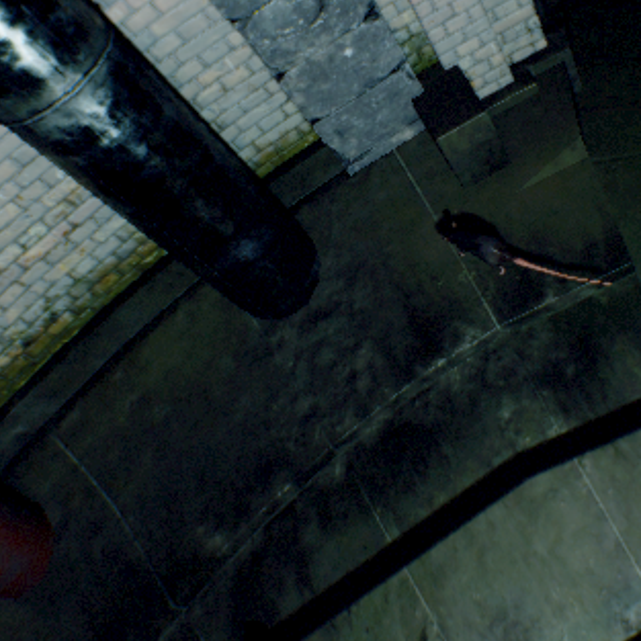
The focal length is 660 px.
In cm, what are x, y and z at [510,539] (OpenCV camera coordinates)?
(89, 98, 312)

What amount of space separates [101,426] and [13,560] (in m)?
0.77

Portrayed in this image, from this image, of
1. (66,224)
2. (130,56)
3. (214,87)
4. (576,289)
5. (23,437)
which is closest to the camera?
(130,56)

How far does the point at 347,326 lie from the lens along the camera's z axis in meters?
3.94

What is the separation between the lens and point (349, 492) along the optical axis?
3.66 m

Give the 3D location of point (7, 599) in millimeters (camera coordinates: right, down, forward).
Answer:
(-1711, 1498, 4236)

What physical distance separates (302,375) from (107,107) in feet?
6.13

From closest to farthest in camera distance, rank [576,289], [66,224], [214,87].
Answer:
[576,289] → [214,87] → [66,224]

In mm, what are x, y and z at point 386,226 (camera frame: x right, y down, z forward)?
(413, -592, 3980)

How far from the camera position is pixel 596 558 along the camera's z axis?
290 centimetres

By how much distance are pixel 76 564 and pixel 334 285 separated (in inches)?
83.1

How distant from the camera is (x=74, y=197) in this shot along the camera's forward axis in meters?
3.73

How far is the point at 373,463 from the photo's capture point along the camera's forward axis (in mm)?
3652

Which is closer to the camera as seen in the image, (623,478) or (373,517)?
(623,478)

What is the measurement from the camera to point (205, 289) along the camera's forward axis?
4.27 metres

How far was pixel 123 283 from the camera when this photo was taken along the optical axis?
424 cm

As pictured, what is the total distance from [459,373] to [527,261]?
0.72 meters

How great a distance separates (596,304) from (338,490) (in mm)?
1687

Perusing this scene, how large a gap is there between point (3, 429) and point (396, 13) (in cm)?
335

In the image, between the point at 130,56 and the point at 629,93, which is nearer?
the point at 130,56

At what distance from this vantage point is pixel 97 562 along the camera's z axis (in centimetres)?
412

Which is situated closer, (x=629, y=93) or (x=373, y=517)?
(x=373, y=517)

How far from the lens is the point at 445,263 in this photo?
3.78m
